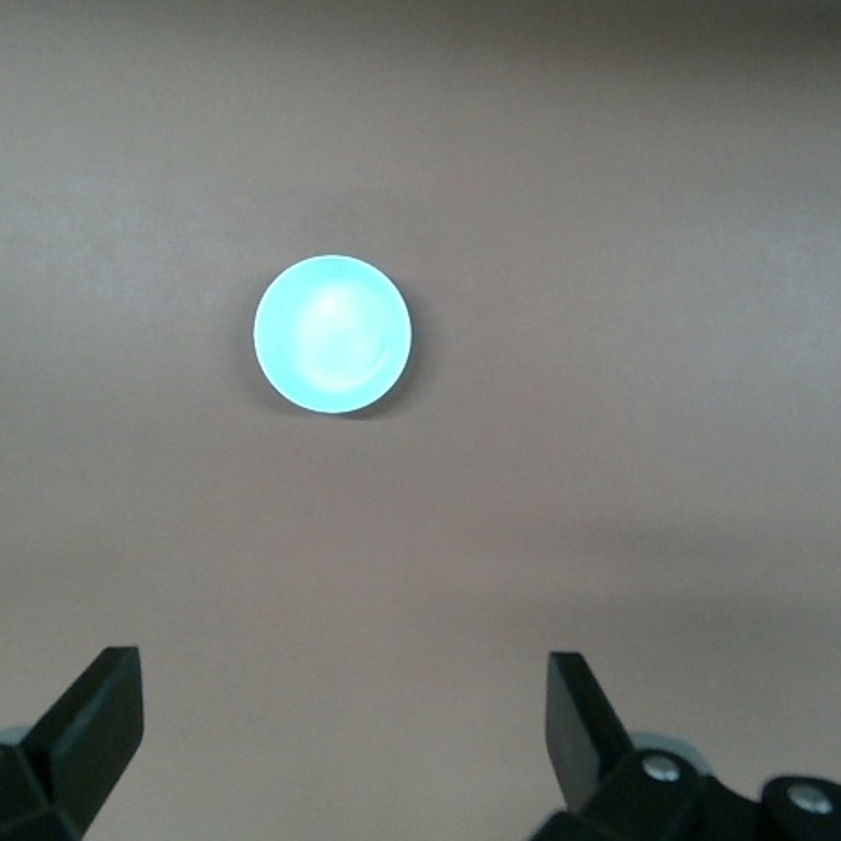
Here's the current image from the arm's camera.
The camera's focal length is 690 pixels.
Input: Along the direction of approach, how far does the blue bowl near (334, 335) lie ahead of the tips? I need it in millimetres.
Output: 409
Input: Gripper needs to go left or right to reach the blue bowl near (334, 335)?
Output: left
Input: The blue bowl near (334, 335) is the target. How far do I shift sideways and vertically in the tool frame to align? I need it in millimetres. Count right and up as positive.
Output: (-36, 78)
